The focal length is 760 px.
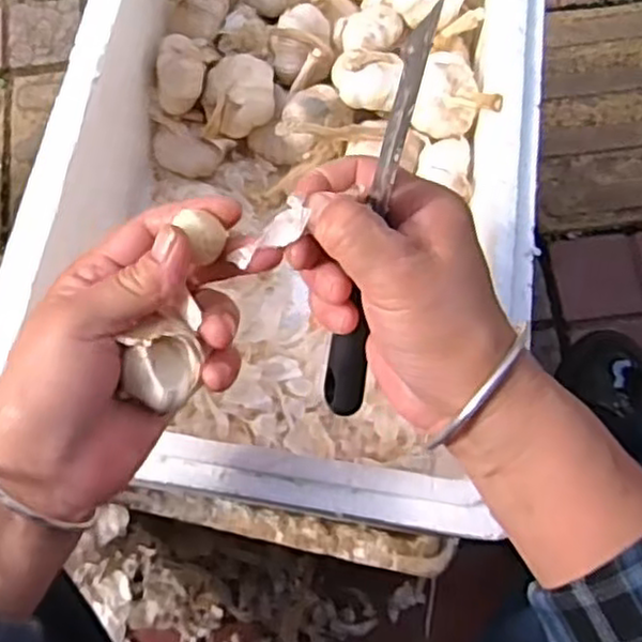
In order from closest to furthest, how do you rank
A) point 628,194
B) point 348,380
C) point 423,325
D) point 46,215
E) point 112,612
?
point 423,325 → point 348,380 → point 46,215 → point 112,612 → point 628,194

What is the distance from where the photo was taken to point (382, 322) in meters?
0.286

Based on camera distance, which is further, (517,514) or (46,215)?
(46,215)

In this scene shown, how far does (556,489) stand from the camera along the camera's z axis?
289 millimetres

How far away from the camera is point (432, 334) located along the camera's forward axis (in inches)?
10.92

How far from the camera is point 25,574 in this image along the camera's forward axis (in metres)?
0.286

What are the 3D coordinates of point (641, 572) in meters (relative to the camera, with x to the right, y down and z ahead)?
(0.111, 0.086, 0.281)

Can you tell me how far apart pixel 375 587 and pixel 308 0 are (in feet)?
1.829

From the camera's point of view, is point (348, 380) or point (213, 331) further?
point (348, 380)

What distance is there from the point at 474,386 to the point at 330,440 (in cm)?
26.0

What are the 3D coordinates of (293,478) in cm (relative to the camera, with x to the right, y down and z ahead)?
(-1.4, 7.7, 39.2)

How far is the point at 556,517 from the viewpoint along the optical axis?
11.43 inches

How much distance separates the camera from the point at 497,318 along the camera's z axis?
29.0 cm

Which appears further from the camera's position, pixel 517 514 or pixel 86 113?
pixel 86 113

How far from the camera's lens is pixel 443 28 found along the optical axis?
0.564 meters

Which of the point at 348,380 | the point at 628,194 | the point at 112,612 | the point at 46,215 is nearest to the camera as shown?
the point at 348,380

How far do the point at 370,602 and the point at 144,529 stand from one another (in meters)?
0.237

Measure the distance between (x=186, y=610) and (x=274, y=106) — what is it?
1.665 ft

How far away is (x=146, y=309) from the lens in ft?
0.951

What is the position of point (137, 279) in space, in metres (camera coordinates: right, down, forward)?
(-0.070, -0.016, 0.287)

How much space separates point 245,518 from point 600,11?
0.775 m

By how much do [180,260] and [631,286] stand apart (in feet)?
2.273

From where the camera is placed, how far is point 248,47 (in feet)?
1.834
